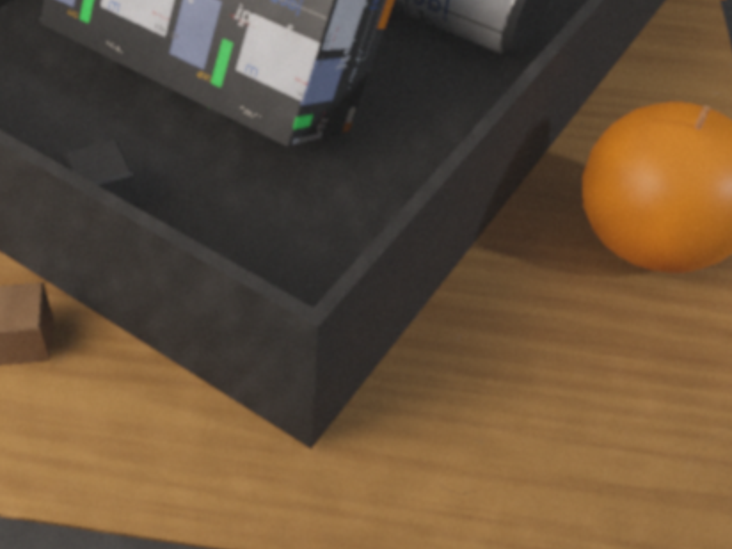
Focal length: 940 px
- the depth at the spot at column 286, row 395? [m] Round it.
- approx. 0.33 m
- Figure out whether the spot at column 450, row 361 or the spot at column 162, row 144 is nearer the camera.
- the spot at column 450, row 361
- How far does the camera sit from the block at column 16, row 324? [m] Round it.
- approx. 0.35 m
